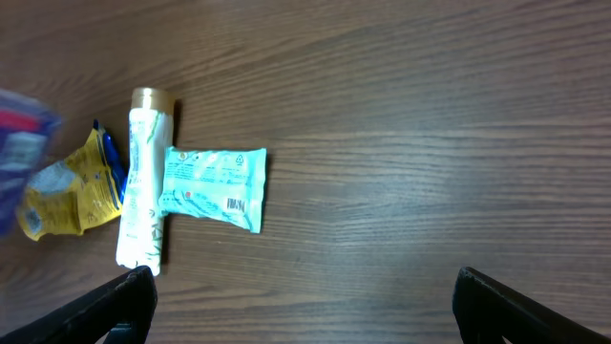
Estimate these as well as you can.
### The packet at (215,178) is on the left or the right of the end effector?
Left

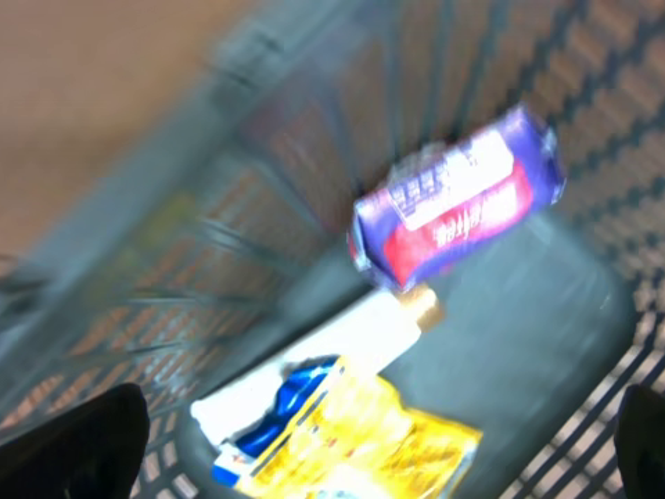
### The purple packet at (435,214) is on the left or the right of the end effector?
Right

